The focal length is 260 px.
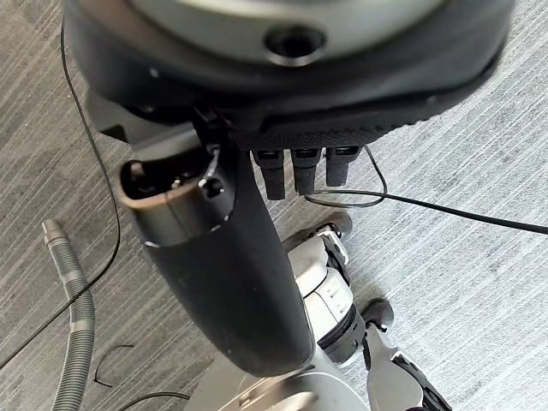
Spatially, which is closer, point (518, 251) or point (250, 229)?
point (250, 229)

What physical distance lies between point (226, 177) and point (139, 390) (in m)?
0.914

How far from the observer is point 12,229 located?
71.9 cm

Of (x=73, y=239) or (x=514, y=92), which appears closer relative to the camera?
(x=514, y=92)

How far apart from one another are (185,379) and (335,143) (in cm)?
83.8

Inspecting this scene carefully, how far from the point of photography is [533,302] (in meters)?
0.592

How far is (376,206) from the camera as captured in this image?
0.607 metres

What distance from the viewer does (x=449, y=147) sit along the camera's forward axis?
0.575 meters

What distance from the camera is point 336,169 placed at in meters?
0.134

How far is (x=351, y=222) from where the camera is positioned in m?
0.587

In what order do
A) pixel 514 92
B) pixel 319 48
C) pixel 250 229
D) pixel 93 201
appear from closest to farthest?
pixel 319 48, pixel 250 229, pixel 514 92, pixel 93 201

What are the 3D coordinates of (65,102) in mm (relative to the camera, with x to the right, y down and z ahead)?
(-522, -280, 651)

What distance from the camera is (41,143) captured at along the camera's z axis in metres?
0.673

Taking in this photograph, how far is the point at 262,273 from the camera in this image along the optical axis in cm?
8.0

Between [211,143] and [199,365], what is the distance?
31.07 inches

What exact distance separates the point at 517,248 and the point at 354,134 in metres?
0.749

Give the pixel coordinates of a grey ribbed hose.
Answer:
(77, 325)

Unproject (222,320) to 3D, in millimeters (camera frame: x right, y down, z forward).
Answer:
(-16, 34, 82)
